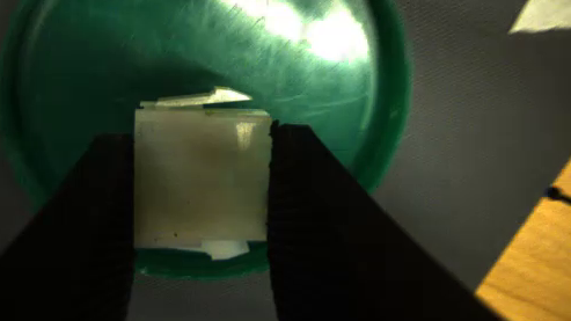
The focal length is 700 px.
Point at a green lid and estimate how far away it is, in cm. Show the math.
Location: (178, 6)
Edge pixels: (2, 54), (402, 35)
Size in pixels = √((402 − 2)² + (54 − 35)²) = 400 px
True size ≈ 9.2 cm
Depth = focal length × true size ÷ size in pixels = 700 × 9.2 ÷ 400 = 16.1 cm
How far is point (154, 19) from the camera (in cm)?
15.9
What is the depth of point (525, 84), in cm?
17.6
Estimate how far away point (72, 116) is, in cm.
16.4
